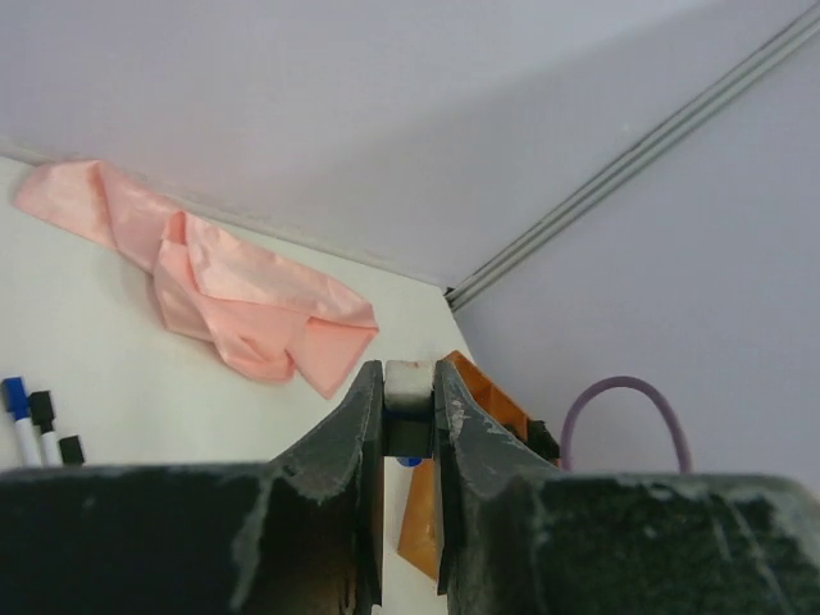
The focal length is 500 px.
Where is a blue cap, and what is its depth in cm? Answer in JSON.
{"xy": [16, 397], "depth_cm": 36.2}
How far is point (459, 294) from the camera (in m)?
1.050
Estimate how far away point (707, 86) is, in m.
0.798
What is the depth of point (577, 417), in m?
0.873
